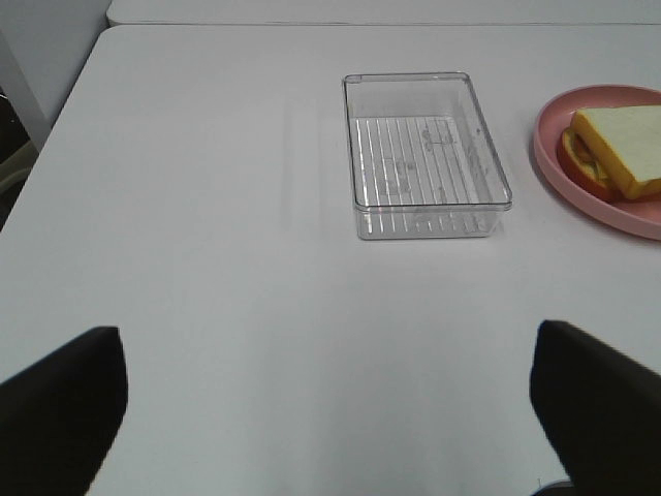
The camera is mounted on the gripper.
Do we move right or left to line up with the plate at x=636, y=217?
Right

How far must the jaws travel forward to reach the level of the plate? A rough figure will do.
About 309 mm

